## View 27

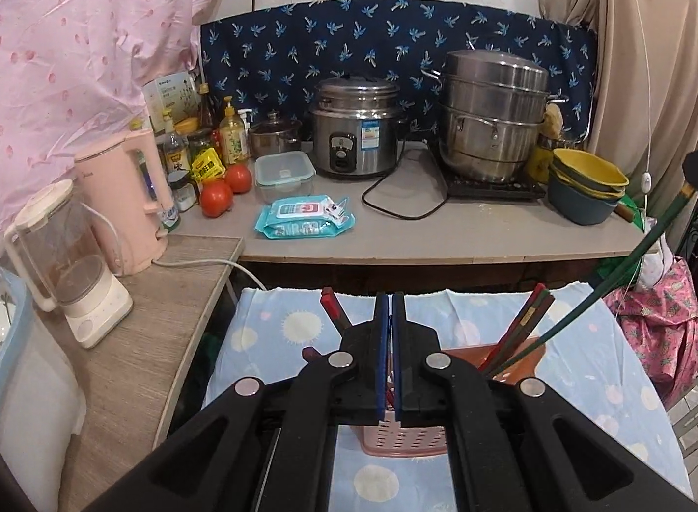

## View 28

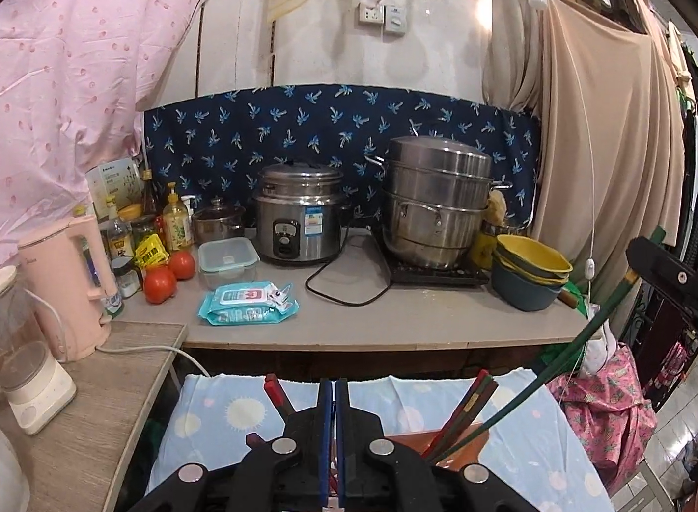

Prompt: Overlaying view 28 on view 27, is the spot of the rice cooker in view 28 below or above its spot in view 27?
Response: Below

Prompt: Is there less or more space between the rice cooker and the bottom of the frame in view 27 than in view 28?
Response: More

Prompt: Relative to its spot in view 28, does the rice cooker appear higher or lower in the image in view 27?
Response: Higher

